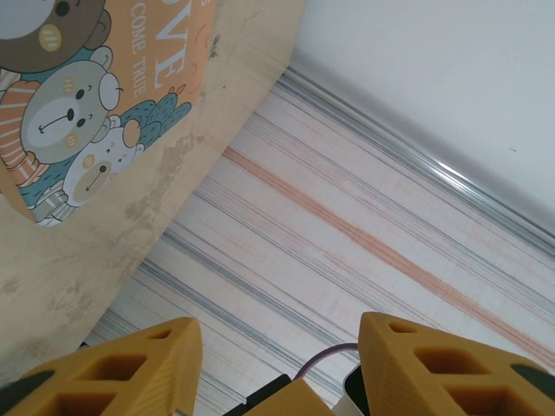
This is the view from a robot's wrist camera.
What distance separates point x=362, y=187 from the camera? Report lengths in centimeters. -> 80.0 cm
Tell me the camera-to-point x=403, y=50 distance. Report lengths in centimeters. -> 67.8 cm
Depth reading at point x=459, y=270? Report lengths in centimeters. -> 78.6 cm
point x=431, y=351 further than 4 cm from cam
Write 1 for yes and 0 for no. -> 1
